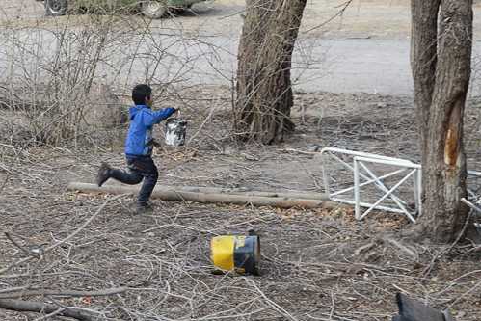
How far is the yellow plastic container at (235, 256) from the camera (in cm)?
642.2
